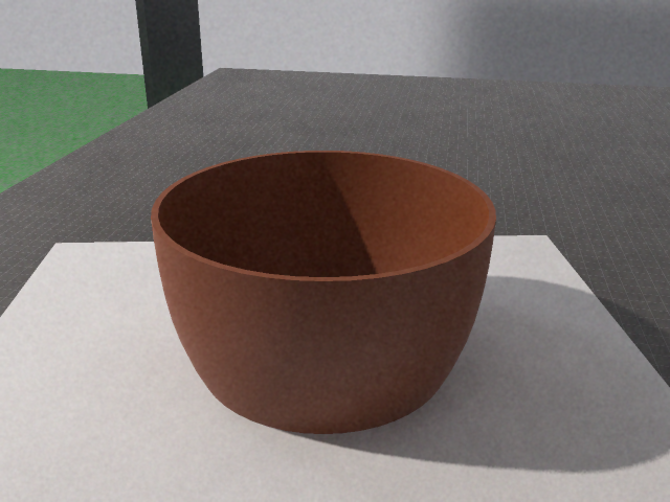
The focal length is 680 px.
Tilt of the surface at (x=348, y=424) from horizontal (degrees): 68 degrees
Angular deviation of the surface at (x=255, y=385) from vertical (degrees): 13 degrees
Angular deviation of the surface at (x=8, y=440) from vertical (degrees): 90 degrees
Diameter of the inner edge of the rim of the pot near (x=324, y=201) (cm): 16.9cm
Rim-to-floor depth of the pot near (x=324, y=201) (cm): 9.0cm
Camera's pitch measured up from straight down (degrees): 64 degrees
